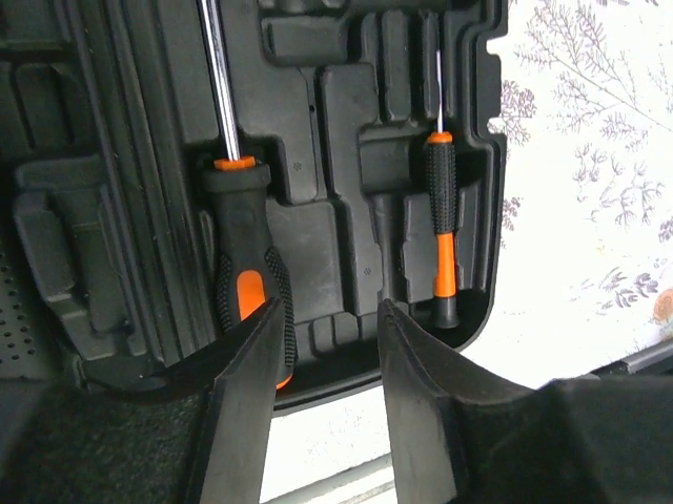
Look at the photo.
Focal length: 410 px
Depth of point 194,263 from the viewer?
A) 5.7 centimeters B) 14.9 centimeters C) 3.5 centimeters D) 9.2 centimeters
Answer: B
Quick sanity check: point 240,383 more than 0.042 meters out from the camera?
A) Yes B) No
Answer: A
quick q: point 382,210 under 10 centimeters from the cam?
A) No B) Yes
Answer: A
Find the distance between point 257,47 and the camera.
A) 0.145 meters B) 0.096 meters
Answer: A
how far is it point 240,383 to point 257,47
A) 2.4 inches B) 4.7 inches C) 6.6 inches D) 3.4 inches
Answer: B
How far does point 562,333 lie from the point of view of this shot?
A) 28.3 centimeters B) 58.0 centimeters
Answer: A
